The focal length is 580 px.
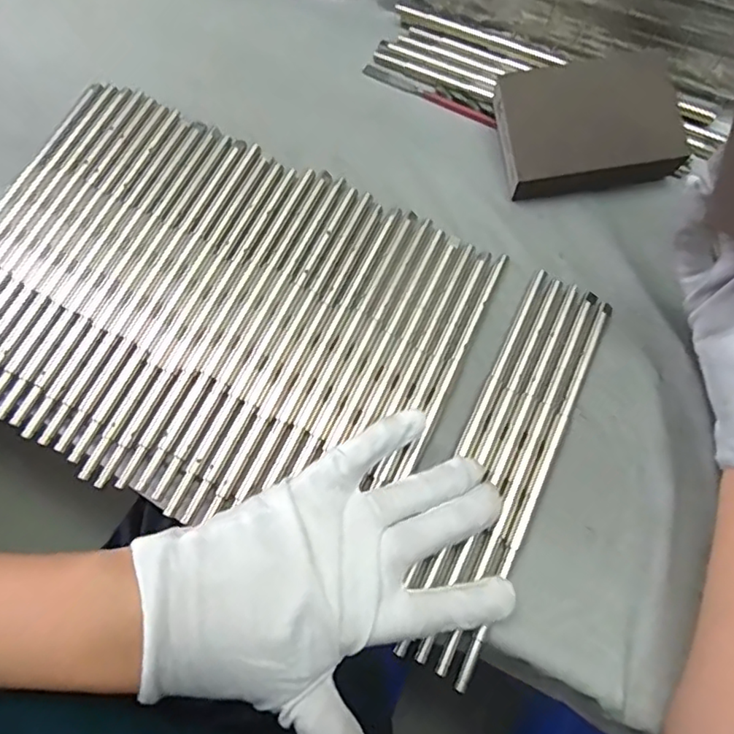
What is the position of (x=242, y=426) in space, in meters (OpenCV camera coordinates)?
(-0.067, 0.032, 0.311)

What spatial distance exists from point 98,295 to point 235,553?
185mm

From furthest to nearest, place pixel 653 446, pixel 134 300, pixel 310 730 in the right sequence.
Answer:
pixel 134 300 > pixel 653 446 > pixel 310 730

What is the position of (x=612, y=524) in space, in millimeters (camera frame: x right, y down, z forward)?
(123, 79, 292)

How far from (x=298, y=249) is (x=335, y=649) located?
0.705ft

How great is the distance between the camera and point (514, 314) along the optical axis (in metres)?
0.329

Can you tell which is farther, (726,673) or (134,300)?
(134,300)

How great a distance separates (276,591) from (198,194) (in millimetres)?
243

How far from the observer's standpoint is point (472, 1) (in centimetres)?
37.6

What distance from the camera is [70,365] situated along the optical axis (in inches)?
12.75

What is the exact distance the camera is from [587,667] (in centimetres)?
27.3

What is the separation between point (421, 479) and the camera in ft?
0.934

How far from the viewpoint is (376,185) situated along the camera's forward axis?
14.10 inches

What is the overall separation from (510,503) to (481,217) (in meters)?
0.170

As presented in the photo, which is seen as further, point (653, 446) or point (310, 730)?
point (653, 446)

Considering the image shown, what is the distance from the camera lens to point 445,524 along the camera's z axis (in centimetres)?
27.6

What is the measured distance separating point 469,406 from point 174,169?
0.233 meters

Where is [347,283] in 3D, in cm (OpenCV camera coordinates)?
(-1.1, -4.9, 33.8)

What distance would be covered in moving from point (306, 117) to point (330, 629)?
0.304 m

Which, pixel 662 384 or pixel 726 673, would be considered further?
pixel 662 384

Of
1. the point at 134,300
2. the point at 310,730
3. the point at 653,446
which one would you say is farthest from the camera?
the point at 134,300

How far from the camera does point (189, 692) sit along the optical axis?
0.733ft

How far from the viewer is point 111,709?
242 millimetres
